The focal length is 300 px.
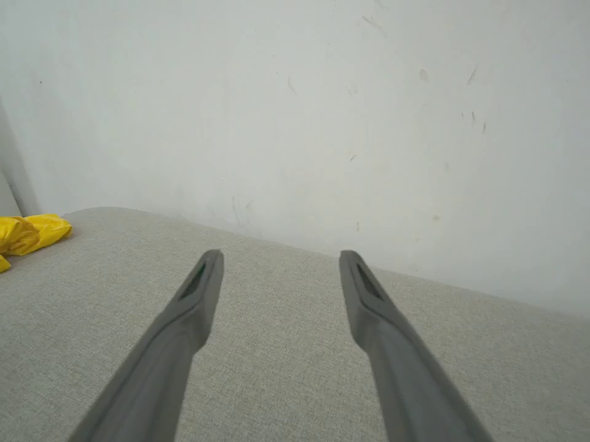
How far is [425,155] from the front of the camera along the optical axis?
1.585 ft

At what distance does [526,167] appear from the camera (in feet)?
1.457

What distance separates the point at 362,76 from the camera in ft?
1.523

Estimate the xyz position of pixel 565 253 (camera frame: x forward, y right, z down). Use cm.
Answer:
(47.7, 42.1, 5.1)

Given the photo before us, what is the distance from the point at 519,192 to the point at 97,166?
89.6 centimetres

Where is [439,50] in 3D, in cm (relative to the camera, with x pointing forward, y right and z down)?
(41.8, 19.8, -23.4)

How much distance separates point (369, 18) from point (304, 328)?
0.424 m

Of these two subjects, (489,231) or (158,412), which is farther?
(489,231)

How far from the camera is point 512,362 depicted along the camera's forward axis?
0.989ft

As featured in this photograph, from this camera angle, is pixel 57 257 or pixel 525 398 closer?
pixel 525 398

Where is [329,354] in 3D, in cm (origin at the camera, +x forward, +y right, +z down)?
(28.7, 3.2, 12.6)

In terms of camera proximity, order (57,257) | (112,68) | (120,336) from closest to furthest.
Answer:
(120,336), (57,257), (112,68)

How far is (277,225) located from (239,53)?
0.327 meters

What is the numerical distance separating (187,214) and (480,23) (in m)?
0.642

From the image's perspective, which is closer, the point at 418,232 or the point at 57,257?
the point at 57,257

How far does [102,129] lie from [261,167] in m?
0.414

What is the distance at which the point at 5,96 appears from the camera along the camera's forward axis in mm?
764

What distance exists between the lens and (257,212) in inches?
25.29

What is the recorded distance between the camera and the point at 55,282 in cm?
35.2

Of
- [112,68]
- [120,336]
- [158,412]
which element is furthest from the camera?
[112,68]

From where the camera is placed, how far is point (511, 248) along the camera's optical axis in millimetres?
500

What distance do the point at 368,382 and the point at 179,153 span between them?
0.571m

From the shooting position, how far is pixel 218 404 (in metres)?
0.234
